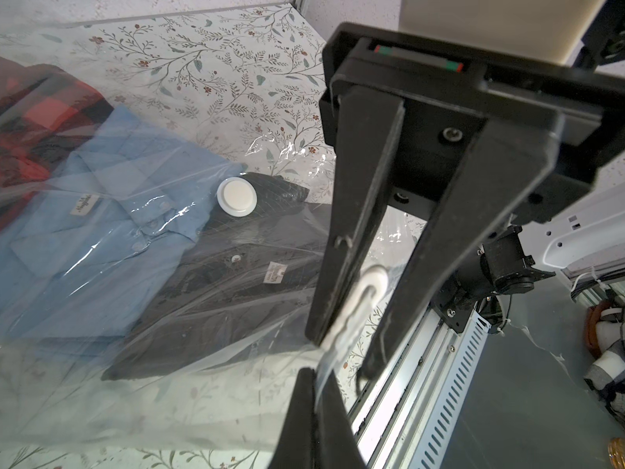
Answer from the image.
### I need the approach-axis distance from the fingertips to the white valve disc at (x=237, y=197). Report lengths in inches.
11.6 in.

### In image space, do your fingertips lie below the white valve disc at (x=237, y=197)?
Yes.

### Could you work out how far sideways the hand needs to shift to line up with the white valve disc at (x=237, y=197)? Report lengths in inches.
Left 4.8 in.

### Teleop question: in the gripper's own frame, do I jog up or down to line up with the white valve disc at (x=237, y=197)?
Down.

